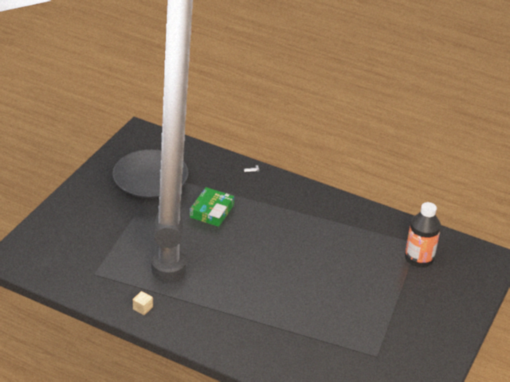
[INFO] measured depth of the bottle at (423, 237) (feet): 7
[INFO] farthest of the cube at (143, 303) and the surface at (413, 205): surface at (413, 205)
[INFO] viewer distance to the bowl at (142, 173) (feet): 8
[INFO] the box at (212, 207) distance from viewpoint (feet): 8
[INFO] the surface at (162, 58) camera depth (feet): 15
[INFO] the surface at (413, 204) depth (feet): 13
[INFO] distance camera to the surface at (233, 350) (feet): 7
